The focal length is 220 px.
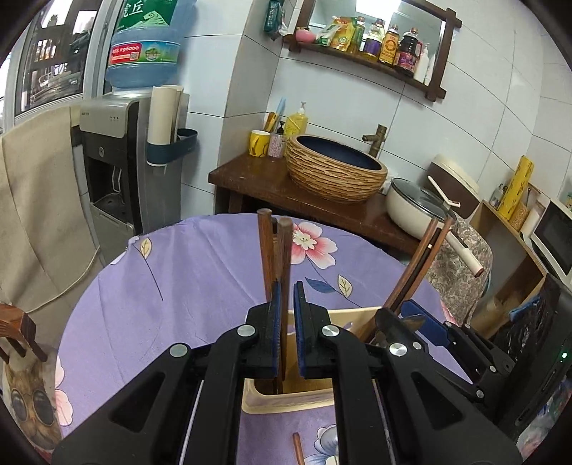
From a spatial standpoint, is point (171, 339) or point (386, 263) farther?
point (386, 263)

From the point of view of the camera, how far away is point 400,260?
724 millimetres

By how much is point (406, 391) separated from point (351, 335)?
1.28 inches

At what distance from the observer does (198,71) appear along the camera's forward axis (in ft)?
1.848

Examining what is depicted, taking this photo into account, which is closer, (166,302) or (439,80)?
(166,302)

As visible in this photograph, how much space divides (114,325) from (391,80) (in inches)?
47.98

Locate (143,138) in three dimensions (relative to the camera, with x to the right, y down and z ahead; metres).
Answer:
(-0.416, -0.270, 0.503)

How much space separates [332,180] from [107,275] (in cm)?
62.4

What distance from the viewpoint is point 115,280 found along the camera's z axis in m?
0.283

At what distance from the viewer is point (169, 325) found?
26.5 centimetres

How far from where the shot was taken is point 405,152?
908 mm

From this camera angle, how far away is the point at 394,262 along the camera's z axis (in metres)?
0.511

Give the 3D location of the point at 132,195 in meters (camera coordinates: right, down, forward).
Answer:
(-0.484, -0.113, 0.567)

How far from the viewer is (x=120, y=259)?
1.037 ft

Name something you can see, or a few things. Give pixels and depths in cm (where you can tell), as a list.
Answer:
- purple flowered desk [200,279]: 34.5 cm
- cream utensil holder [286,402]
- brown wooden chopstick [285,272]: 12.4 cm

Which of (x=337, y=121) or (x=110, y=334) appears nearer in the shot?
(x=110, y=334)

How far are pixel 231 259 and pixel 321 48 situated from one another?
0.909m

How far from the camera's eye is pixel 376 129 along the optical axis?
82.4cm
